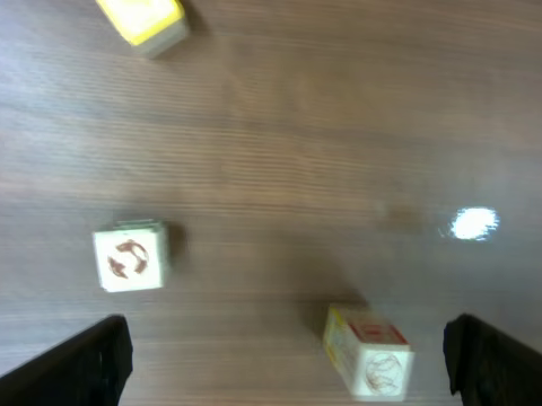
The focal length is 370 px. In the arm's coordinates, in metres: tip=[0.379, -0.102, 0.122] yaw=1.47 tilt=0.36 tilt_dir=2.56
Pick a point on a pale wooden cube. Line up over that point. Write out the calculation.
Pale wooden cube: at (131, 244)
Where the gripper would land: (255, 227)
Offset right in the picture ~ -0.065 m
Offset up in the picture ~ -0.001 m
Picture right, in the arm's axes = (cos(yaw), sin(yaw)) = (cos(1.47), sin(1.47)) = (0.101, 0.995)
Picture up, in the arm's axes = (-sin(yaw), cos(yaw)) = (-0.995, 0.101)
Move = offset right * picture right + offset up * picture up = -0.065 * (0.101, 0.995) + (-0.001) * (-0.995, 0.101) = (-0.006, -0.065) m
Target = tip + move = (0.379, -0.102) + (-0.006, -0.065) = (0.373, -0.167) m
Length of the move = sqrt((-0.006)**2 + (-0.065)**2) = 0.065 m
Lined up before moving (within 0.02 m)? 0.065 >= 0.02, so no
